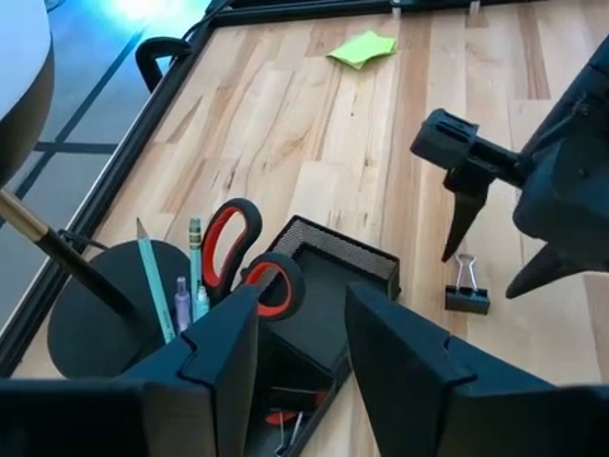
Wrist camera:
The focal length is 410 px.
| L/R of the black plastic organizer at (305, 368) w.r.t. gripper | Right |
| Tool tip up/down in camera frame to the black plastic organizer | Down |
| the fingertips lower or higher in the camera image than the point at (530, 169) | Lower |
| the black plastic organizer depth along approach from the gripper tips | 177 mm |
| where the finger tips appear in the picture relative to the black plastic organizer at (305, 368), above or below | Above |
